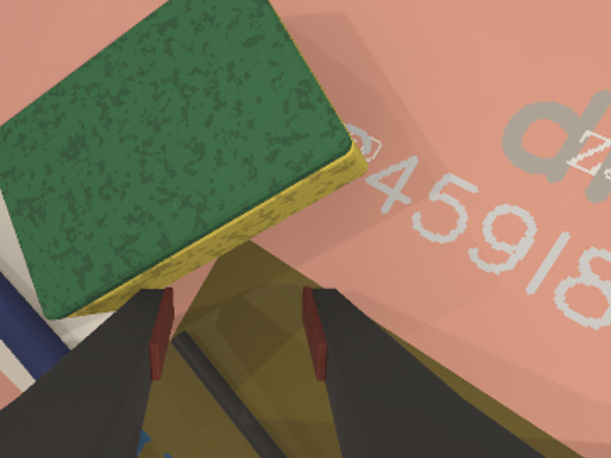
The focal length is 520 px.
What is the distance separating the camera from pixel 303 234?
14.5 centimetres

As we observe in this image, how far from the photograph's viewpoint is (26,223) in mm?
126

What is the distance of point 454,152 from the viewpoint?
13.8cm

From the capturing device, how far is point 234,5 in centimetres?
11.6

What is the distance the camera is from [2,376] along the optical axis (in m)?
0.165

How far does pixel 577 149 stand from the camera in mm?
132

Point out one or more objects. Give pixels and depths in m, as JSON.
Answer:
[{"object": "sponge", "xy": [168, 147], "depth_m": 0.117}]

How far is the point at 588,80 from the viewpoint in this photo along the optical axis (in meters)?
0.132

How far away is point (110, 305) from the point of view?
13.8cm
